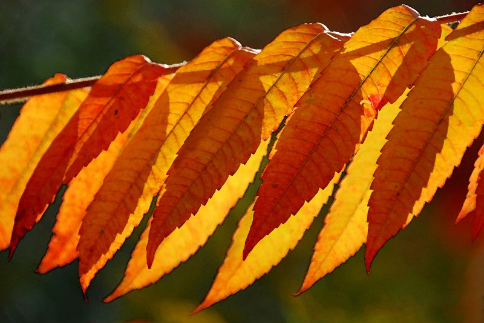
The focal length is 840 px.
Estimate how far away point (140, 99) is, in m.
0.28
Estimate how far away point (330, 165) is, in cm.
25.1
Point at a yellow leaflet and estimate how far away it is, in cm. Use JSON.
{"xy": [153, 153], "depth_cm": 27.1}
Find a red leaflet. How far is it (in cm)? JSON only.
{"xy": [87, 135], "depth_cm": 27.7}
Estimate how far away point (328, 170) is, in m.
0.25
